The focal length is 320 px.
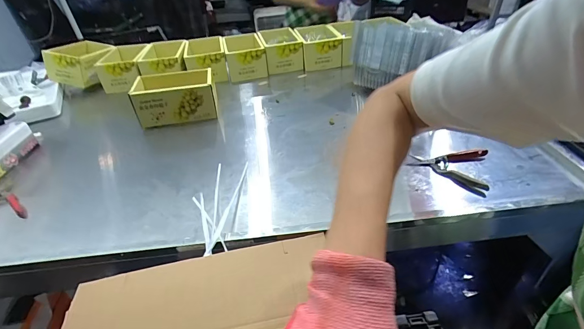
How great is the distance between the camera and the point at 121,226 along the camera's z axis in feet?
2.027

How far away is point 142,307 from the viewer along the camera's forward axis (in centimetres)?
35.5

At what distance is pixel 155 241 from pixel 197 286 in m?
0.232

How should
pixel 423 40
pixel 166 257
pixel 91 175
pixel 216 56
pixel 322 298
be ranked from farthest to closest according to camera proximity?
pixel 216 56
pixel 423 40
pixel 91 175
pixel 166 257
pixel 322 298

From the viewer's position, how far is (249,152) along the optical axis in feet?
2.726

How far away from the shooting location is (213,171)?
75.9cm

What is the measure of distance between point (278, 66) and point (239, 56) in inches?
6.13

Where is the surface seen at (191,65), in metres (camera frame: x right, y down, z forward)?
(-0.388, -0.379, 1.222)

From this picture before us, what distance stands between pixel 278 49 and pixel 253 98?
289mm

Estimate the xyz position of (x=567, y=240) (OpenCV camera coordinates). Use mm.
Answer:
(602, 166, 694)

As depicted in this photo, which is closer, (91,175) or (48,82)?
(91,175)

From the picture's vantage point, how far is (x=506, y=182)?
26.10 inches

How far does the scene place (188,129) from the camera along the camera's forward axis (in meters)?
0.965

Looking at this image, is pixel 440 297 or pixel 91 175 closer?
pixel 91 175

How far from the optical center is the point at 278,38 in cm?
123.9

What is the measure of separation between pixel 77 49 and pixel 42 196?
2.560 feet

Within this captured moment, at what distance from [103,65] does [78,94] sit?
8.96 inches

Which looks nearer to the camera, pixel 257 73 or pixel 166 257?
pixel 166 257

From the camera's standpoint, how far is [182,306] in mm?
356

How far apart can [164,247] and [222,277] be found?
0.714ft

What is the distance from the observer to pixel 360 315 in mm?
189

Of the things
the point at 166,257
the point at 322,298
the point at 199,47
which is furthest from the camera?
the point at 199,47

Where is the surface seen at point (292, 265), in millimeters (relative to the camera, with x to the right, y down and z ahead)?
(1, 125, 395)
